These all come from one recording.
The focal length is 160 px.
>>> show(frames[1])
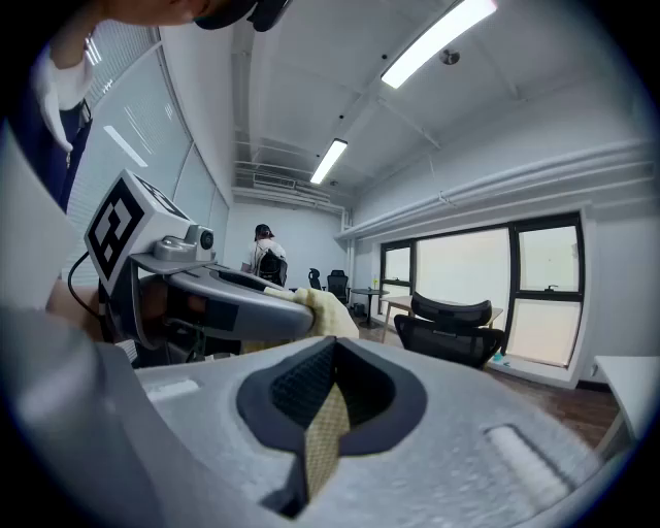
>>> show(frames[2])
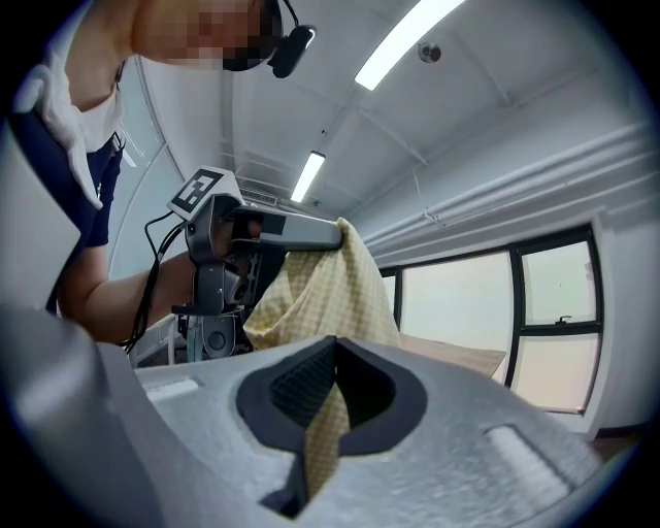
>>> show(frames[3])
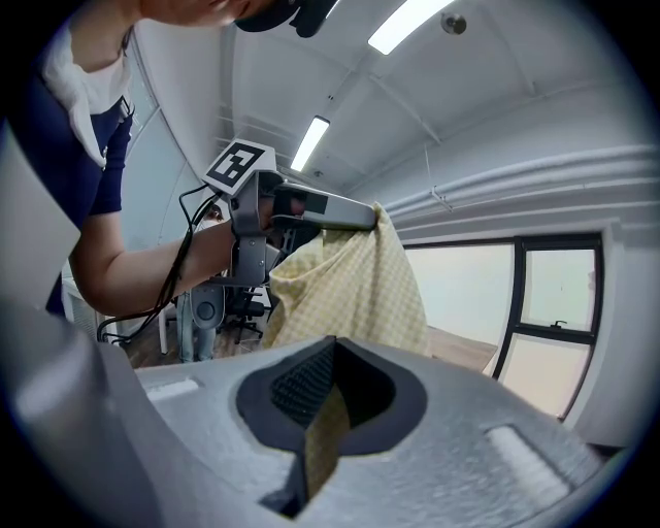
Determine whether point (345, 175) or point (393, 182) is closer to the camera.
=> Closer: point (393, 182)
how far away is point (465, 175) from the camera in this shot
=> Depth: 1.39 metres.
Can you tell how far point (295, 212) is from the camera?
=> 0.15 metres or so.
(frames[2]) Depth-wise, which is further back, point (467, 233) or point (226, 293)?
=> The more distant is point (467, 233).
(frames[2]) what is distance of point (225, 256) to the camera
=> About 0.13 metres.
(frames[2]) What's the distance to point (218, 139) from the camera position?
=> Approximately 2.14 metres.
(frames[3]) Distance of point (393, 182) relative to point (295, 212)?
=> I get 2.94 metres.
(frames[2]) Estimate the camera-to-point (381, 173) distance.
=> About 2.69 metres.
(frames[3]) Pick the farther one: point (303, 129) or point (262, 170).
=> Point (303, 129) sits farther back.
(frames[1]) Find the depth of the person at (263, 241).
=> I'd say 1.80 metres.
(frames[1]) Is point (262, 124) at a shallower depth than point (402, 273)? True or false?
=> True.
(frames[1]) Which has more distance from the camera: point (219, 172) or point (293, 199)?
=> Probably point (293, 199).
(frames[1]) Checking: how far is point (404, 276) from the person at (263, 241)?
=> About 2.88 metres, straight-line.
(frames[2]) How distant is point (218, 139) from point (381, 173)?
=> Looks like 3.21 metres.
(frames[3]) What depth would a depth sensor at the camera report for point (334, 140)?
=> It's roughly 2.44 metres from the lens.
